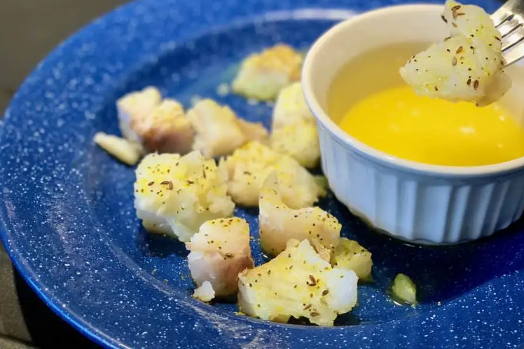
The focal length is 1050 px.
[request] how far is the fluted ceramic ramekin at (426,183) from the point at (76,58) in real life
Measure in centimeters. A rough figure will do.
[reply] about 16 cm
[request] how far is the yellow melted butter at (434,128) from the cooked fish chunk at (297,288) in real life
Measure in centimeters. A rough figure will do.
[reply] about 9 cm
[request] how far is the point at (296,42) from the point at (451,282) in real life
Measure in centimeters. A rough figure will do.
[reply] about 15 cm
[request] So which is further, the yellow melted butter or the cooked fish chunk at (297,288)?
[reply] the yellow melted butter
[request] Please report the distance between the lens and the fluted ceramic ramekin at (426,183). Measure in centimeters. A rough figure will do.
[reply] about 33 cm
